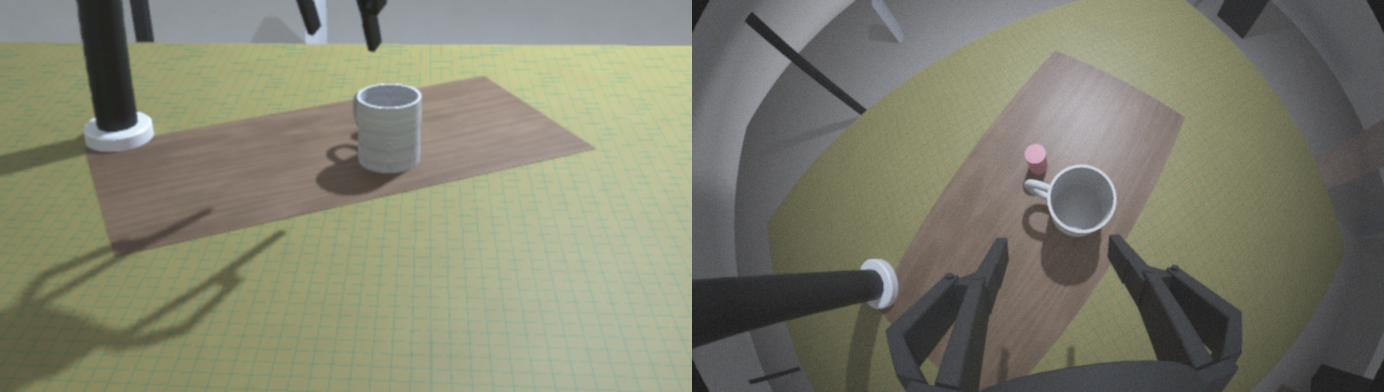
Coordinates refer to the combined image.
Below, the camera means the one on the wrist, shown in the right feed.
### Give the depth of the cylinder @ (1037, 158) relative to the camera. Measure in cm. Tell me briefly.
The range from the camera to the cylinder @ (1037, 158) is 31.6 centimeters.

### Depth to the spot at (914, 14), please. Measure in cm. Tell me briefly.
The estimated depth of the spot at (914, 14) from the camera is 156.3 centimeters.

### Give the 3D distance separating the cylinder @ (1037, 158) and the spot at (1025, 152). Measure in cm. Tell me briefly.
Straight-line distance, the cylinder @ (1037, 158) to the spot at (1025, 152): 1.7 centimeters.

